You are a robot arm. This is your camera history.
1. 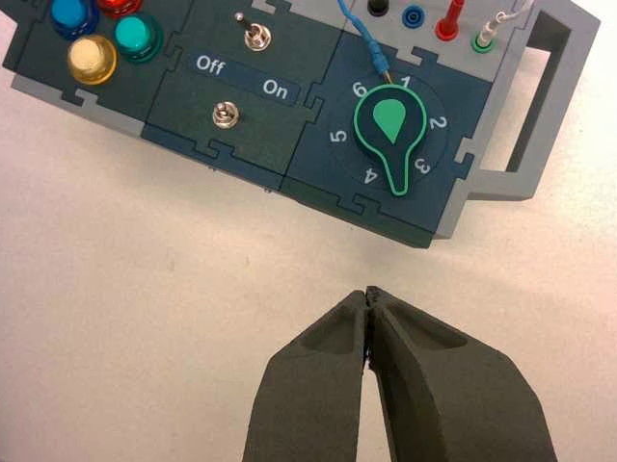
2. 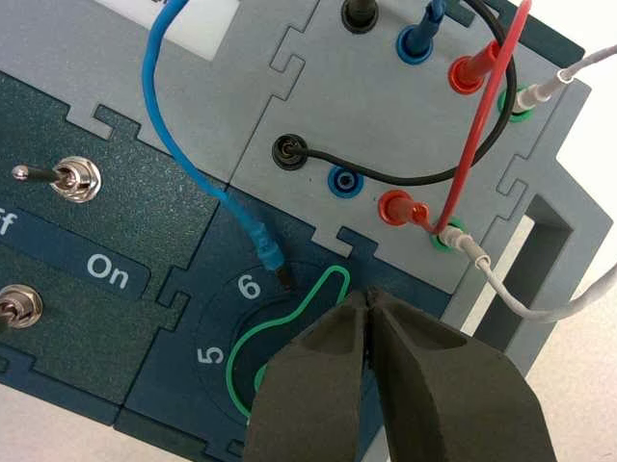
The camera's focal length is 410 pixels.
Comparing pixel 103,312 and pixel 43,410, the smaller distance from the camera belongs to pixel 103,312.
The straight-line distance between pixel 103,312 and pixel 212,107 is 8.8 centimetres.
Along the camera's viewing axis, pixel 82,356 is 16.4 centimetres out.
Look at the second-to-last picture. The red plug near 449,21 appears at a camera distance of 23.3 centimetres.
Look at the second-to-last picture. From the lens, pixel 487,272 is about 31.9 centimetres away.
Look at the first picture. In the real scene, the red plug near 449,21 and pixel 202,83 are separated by 15.6 centimetres, point to point.
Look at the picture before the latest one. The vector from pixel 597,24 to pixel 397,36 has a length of 12.0 centimetres.
